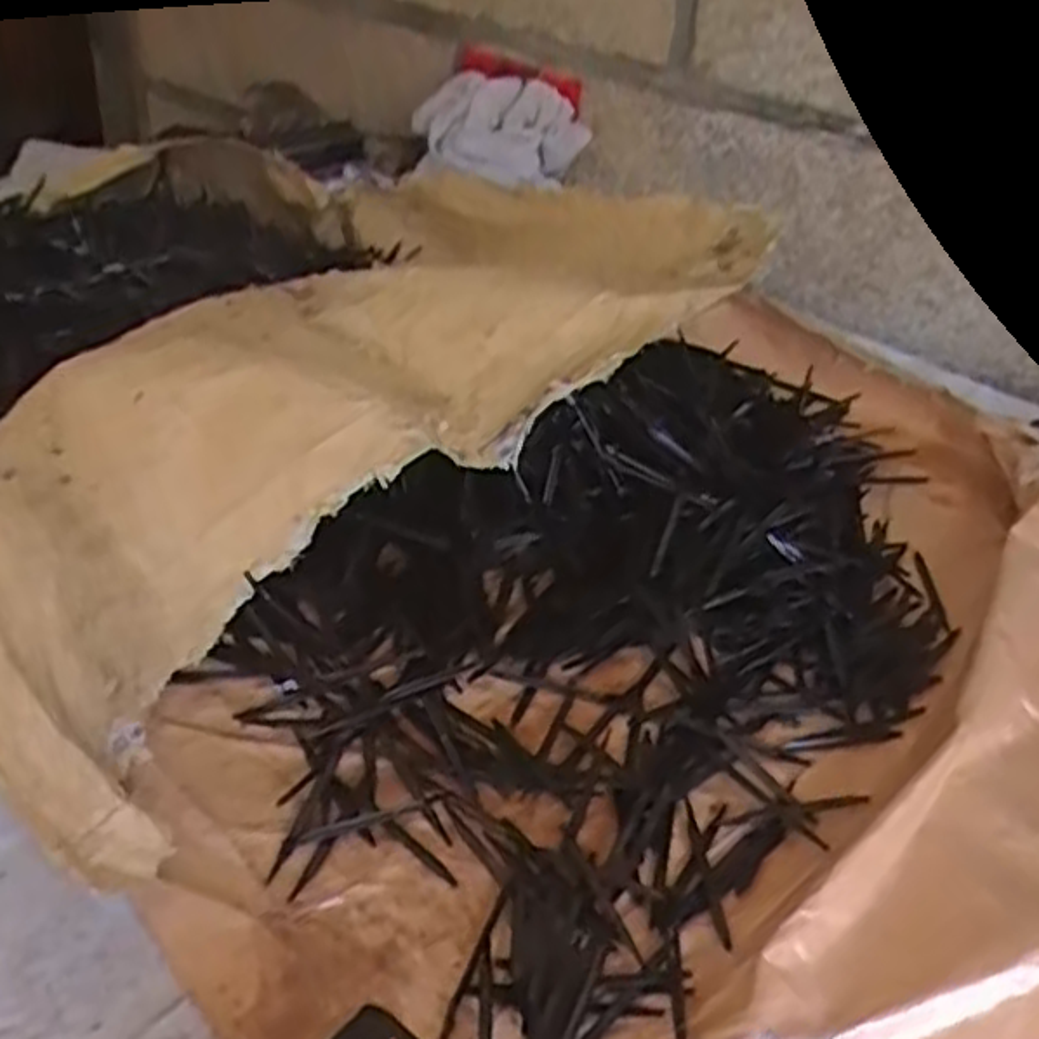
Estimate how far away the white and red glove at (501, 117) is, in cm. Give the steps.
Edges: (430, 96), (586, 146)
True span: about 19.1 cm
Span in the image = sqrt((586 - 430)^2 + (146 - 96)^2) = 164 px
Focal length: about 1020 px
Distance = focal length * true span / span in the image = 1020 * 19.1 / 164 = 118.8 cm
